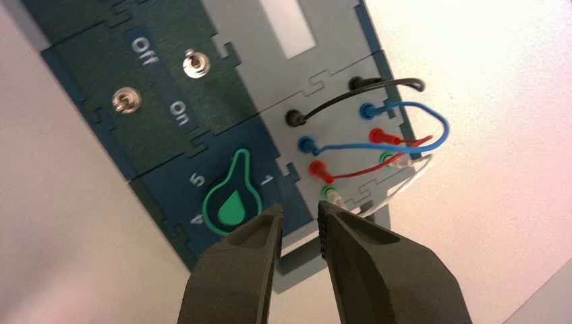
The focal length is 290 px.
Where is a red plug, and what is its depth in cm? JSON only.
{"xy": [318, 170], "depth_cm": 22.2}
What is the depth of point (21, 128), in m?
0.262
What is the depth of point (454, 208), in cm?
36.1
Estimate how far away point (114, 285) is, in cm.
30.3
